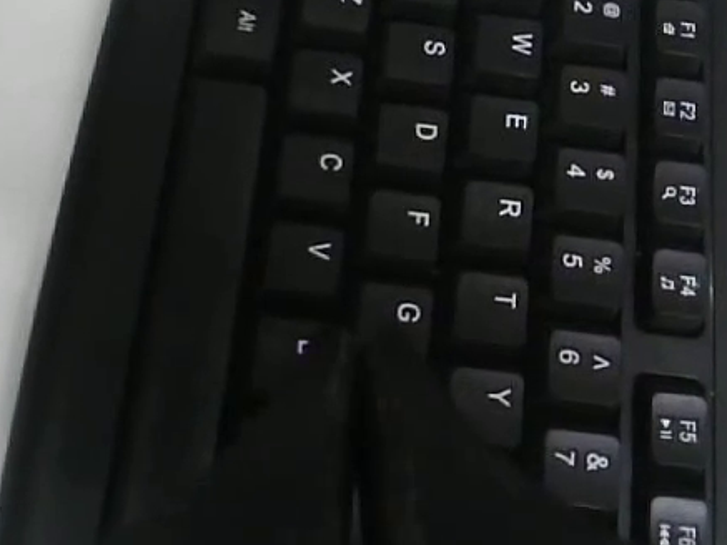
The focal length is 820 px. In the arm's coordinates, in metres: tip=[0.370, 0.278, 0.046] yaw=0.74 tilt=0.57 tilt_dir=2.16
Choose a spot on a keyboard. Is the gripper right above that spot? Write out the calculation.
Keyboard: pixel (425, 85)
Spot straight below the gripper: (334, 417)
Gap right in the image ≈ 0.017 m
Gap up in the image ≈ 0.068 m
Image right, in the arm's axes = (cos(yaw), sin(yaw)) = (cos(0.74), sin(0.74)) = (0.738, 0.674)
Image up, in the arm's axes = (-sin(yaw), cos(yaw)) = (-0.674, 0.738)
Move = gap right × image right + gap up × image up = 0.017 × (0.738, 0.674) + 0.068 × (-0.674, 0.738) = (-0.033, 0.062) m
Goal = tip + move = (0.370, 0.278) + (-0.033, 0.062) = (0.337, 0.340) m
Distance to move = √((-0.033)² + 0.062²) = 0.070 m
Lined up (within 0.02 m)? 0.070 ≥ 0.02, so no
